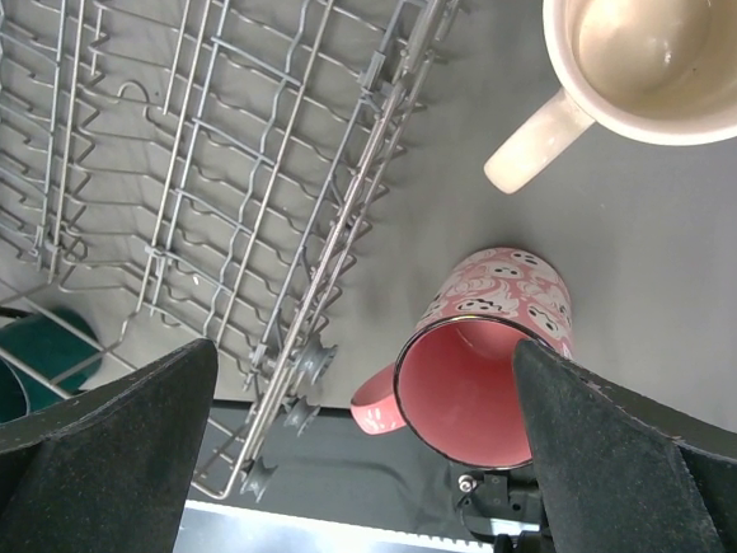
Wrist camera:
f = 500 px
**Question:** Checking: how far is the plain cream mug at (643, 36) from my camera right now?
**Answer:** 26.1 cm

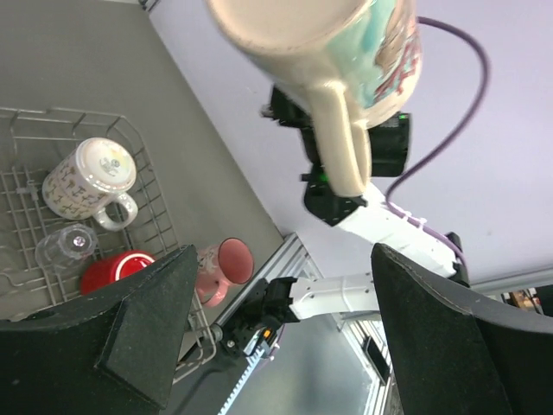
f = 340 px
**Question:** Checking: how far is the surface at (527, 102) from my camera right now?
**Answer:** 63.1 cm

